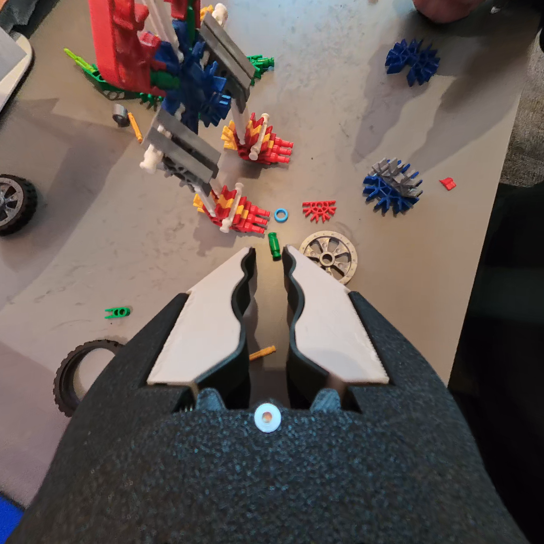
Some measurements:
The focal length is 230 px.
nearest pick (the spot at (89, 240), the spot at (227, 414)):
spot at (227, 414)
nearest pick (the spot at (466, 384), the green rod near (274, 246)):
green rod near (274, 246)
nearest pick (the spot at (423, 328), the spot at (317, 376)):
spot at (317, 376)
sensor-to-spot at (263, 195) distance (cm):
16.3
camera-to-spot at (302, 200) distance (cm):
16.1
